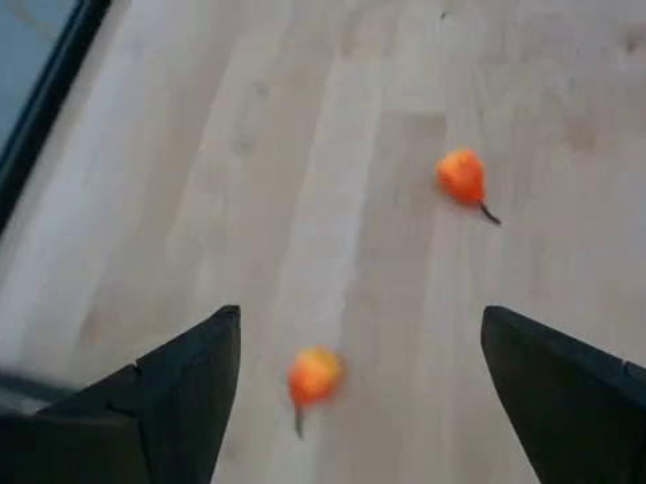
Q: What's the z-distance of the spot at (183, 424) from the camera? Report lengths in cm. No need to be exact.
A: about 7cm
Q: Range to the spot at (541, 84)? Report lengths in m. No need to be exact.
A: about 0.30m
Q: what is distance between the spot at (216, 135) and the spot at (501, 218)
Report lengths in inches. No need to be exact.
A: about 9in
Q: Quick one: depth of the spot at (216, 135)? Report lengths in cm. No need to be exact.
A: about 35cm
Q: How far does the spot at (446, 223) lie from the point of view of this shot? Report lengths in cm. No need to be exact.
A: about 28cm
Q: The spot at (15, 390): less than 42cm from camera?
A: yes
